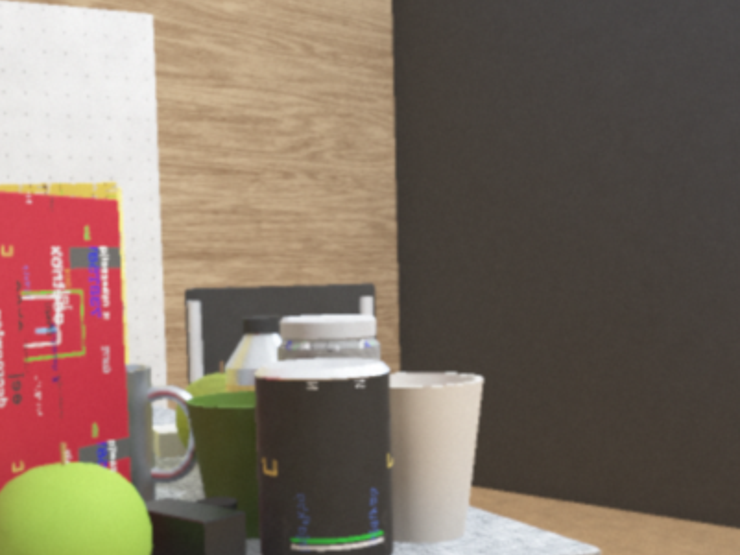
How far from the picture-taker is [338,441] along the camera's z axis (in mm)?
527

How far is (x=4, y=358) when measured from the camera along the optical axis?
1.633 ft

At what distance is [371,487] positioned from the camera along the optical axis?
0.54 meters

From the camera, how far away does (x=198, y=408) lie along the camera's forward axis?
0.61 meters

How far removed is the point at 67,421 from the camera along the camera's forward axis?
21.00 inches

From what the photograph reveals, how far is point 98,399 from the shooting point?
1.821 feet

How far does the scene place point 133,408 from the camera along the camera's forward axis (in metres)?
0.68
